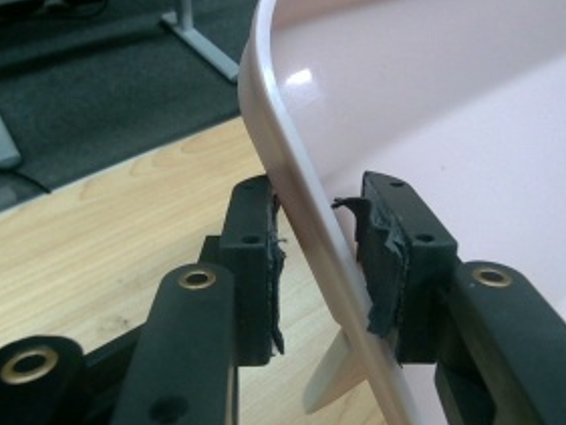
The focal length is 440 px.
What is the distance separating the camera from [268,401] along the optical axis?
0.243 metres

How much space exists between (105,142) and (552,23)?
131.3 centimetres

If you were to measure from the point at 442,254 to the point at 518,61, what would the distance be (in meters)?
0.132

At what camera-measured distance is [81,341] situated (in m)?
0.256

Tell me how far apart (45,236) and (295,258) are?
0.572ft

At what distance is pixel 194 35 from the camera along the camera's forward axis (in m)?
1.646

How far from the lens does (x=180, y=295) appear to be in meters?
0.069

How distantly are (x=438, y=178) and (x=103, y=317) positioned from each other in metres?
0.217

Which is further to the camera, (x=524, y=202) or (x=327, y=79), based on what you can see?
(x=524, y=202)

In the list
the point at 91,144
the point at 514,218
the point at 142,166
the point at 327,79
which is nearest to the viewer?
the point at 327,79

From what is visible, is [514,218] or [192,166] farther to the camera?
[192,166]

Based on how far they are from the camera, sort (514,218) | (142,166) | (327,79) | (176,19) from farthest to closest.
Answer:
(176,19), (142,166), (514,218), (327,79)

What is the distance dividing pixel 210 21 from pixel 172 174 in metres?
1.629

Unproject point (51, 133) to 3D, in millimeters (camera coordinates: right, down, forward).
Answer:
(-696, -235, 1322)

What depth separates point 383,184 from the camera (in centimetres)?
10.1

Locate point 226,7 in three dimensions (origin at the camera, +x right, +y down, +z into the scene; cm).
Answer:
(-24.0, -87.6, 188.6)

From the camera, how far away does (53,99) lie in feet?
4.670

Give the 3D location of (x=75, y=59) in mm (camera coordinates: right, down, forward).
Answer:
(-741, -547, 1578)

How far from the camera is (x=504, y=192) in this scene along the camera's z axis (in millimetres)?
156

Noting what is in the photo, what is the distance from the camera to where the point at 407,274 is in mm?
76

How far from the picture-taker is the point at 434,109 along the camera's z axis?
0.150 m

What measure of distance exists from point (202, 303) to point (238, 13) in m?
1.993

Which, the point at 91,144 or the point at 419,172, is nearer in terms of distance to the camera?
the point at 419,172
